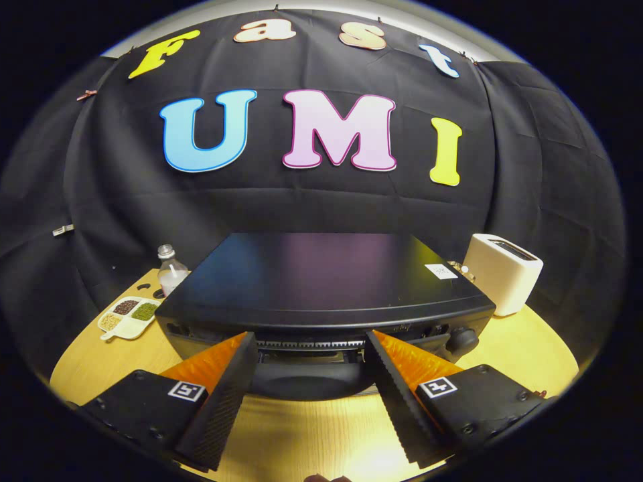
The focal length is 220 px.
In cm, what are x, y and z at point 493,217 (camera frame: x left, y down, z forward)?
(-80.5, -13.3, 78.2)

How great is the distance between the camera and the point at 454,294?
186 millimetres

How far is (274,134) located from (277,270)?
1.740 feet

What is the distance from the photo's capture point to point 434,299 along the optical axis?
0.178 m

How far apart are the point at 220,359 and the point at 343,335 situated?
3.53 inches

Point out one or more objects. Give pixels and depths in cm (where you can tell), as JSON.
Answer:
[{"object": "white pop-up toaster", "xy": [502, 271]}, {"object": "black toaster oven", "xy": [315, 274], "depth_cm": 21.8}, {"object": "knob", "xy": [463, 338], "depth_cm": 16.3}, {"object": "ribbed strip", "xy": [309, 345], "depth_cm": 14.5}, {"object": "wooden table", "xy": [309, 435]}, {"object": "clear bottle", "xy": [171, 271]}]

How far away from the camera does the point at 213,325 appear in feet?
0.462

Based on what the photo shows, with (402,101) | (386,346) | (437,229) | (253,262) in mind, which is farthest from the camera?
(437,229)

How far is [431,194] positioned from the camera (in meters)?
0.703

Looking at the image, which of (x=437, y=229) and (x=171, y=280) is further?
(x=437, y=229)

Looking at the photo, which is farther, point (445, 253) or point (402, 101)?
point (445, 253)

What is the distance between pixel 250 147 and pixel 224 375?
644mm

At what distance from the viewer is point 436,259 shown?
264 mm

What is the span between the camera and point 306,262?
0.245m

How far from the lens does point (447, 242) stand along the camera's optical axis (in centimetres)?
78.2

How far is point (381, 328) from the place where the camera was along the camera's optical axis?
0.149 metres

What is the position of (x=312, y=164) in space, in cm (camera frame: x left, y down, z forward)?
(2.4, -26.0, 61.3)

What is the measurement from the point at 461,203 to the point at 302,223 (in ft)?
2.090
